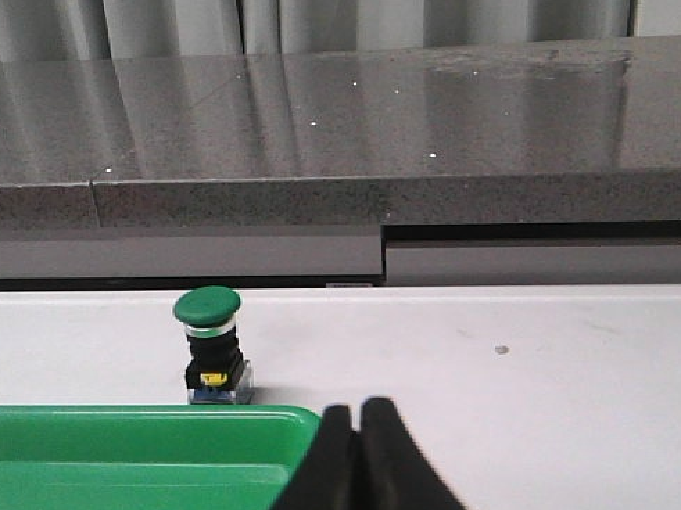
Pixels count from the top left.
**Question:** What's the distance to point (265, 187) from the camera position in cm? Number only.
**Answer:** 52.4

**Question:** Which of point (207, 203) or point (286, 473) is the shorter distance from the camera?
**Answer:** point (286, 473)

**Question:** How far away does point (631, 180) sit from the point where this was shot in cm? Number only.
**Answer:** 49.3

**Question:** Need depth of point (359, 259) from the camera. Use cm. Number only.
**Answer:** 56.0

**Question:** From where this photo was taken, how far away is point (561, 205) in cm? Number only.
**Answer:** 50.6

**Question:** Depth estimate for point (359, 359), please. Use cm. Number only.
**Answer:** 46.8

